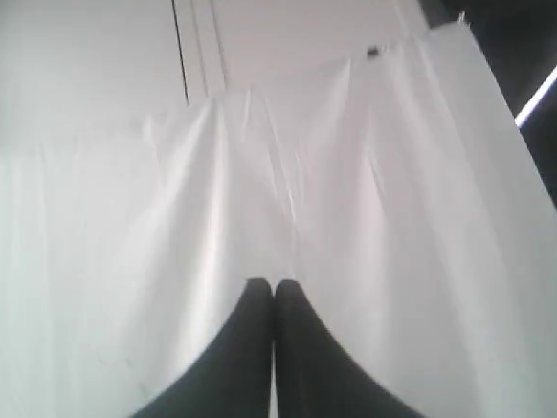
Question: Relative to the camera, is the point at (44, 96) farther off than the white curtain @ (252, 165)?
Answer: yes

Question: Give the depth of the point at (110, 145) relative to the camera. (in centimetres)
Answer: 52.9 cm

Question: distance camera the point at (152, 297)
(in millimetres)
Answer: 444 mm

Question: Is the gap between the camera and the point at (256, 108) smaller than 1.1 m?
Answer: yes

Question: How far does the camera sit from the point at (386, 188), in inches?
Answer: 16.3 in

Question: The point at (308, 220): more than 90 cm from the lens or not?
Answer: no

